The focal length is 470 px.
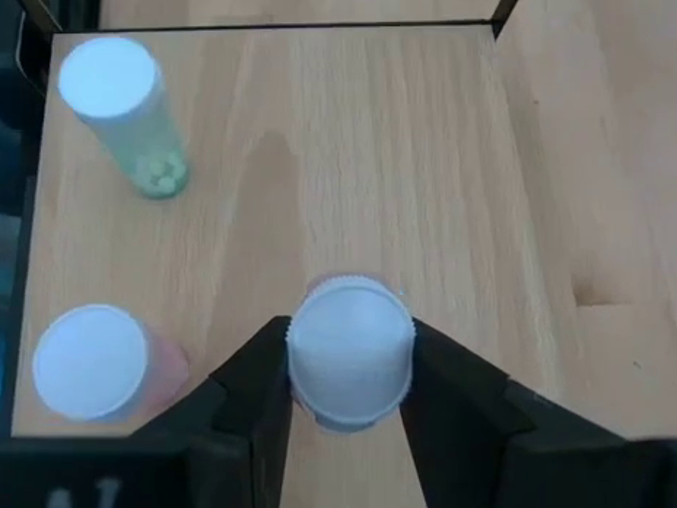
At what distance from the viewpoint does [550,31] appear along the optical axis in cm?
27.8

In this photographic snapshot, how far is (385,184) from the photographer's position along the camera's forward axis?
0.193 meters

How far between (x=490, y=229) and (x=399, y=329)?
0.114 m

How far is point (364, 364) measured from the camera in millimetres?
90

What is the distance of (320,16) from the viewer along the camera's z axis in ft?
0.876

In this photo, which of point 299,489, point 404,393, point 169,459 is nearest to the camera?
point 169,459

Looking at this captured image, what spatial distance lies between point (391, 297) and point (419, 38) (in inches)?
6.35

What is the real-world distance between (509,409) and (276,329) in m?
0.046

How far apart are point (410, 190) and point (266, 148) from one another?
6.1 cm

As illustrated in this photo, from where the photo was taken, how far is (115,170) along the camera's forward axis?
18.4 cm

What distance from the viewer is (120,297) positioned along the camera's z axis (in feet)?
0.560

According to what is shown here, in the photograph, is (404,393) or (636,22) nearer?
(404,393)

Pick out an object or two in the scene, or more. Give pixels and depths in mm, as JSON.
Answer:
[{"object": "pinkish white-capped bottle", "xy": [95, 364], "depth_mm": 105}, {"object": "green-filled bottle", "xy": [124, 116], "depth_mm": 124}]

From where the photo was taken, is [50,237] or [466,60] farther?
[466,60]

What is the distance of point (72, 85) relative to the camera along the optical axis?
0.123 metres

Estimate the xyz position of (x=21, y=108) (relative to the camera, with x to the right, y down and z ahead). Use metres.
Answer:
(-0.138, -0.063, 0.195)

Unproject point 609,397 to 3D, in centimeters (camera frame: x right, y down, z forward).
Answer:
(12.5, 6.6, 22.6)

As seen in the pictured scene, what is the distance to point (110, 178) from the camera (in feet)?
0.598
